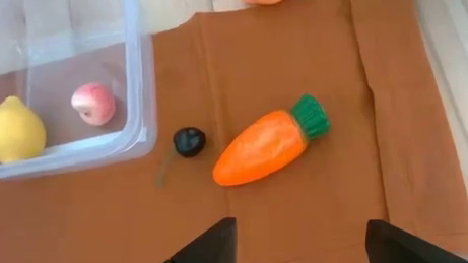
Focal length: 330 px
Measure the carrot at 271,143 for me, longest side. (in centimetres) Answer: 9.2 centimetres.
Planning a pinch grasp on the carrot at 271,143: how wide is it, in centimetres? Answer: 3.7 centimetres.
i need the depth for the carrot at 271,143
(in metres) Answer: 0.230 metres.
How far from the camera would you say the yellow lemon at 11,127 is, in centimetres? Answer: 24.6 centimetres.
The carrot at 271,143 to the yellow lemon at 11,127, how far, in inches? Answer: 7.7 inches.
